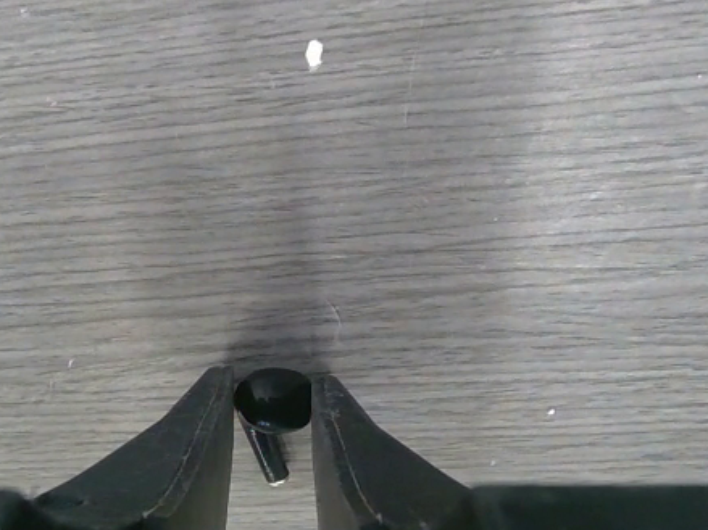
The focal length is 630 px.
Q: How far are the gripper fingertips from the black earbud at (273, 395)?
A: 0.5 centimetres, roughly.
